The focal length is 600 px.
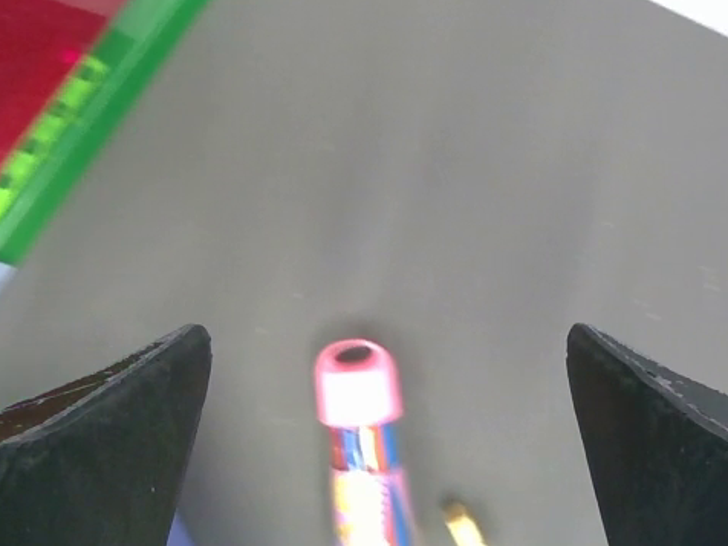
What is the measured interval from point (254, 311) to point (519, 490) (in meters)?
0.193

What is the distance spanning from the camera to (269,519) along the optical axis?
35.0 cm

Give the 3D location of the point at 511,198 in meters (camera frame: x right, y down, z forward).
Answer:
(0.090, -0.046, 0.360)

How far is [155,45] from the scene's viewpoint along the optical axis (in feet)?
1.087

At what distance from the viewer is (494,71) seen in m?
0.358

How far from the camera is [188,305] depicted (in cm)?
34.3

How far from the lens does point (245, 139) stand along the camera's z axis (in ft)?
1.132

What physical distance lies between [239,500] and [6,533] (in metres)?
0.292

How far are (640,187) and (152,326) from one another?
0.306 meters

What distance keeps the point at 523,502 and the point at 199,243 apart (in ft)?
0.812

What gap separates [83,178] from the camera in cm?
33.7

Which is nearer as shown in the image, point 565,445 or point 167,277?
point 167,277

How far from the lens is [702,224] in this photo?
0.373 meters

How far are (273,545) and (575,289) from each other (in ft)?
0.769

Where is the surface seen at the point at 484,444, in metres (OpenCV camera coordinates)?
(0.073, 0.103, 0.361)

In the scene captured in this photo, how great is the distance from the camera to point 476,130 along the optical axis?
35.7 centimetres

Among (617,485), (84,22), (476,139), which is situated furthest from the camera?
(476,139)

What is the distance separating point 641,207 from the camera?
1.208 feet

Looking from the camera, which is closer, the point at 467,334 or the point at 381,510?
the point at 381,510

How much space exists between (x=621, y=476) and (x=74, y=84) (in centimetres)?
32.1

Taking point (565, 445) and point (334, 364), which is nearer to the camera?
point (334, 364)

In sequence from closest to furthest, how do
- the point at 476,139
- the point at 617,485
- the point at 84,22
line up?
1. the point at 617,485
2. the point at 84,22
3. the point at 476,139

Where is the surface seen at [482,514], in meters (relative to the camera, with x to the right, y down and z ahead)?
(0.072, 0.146, 0.362)
